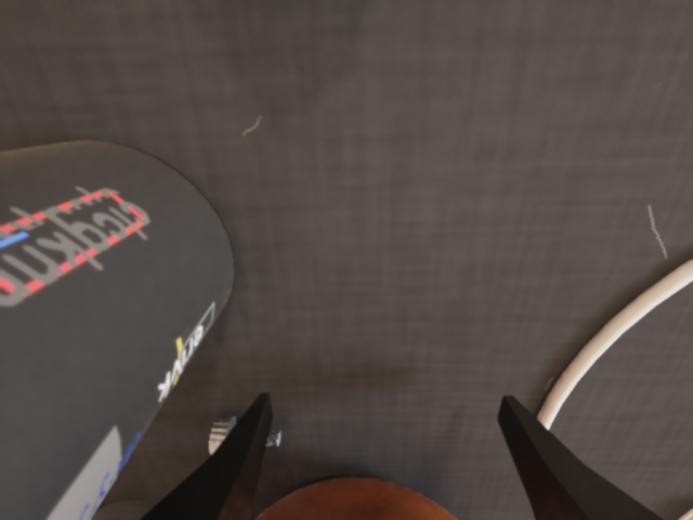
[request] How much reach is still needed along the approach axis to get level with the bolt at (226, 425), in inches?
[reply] 0.4 inches
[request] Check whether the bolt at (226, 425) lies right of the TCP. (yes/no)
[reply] no
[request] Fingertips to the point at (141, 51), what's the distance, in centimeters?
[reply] 12.3 centimeters
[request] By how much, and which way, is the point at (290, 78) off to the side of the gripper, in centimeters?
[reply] left 2.7 centimeters
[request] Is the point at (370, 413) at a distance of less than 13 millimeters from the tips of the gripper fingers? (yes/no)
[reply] no
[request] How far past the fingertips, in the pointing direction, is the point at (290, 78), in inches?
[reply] 0.6 inches
